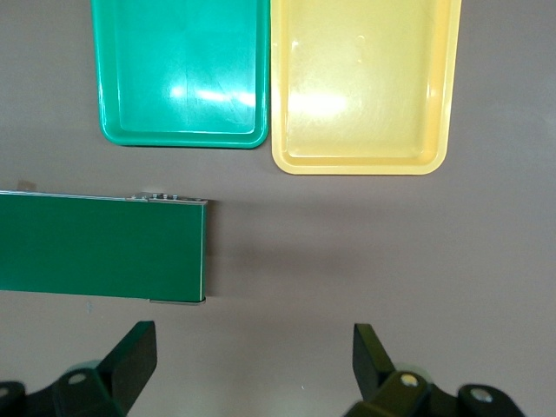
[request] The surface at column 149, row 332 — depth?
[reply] about 5.7 inches
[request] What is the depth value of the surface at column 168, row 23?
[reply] about 19.5 inches
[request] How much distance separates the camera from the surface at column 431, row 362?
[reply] about 23.7 inches
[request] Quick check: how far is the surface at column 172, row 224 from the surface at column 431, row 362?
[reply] about 20.2 inches
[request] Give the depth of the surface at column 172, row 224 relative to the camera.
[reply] about 19.1 inches
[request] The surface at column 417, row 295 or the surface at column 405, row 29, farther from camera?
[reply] the surface at column 417, row 295
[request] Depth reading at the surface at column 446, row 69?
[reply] about 19.1 inches
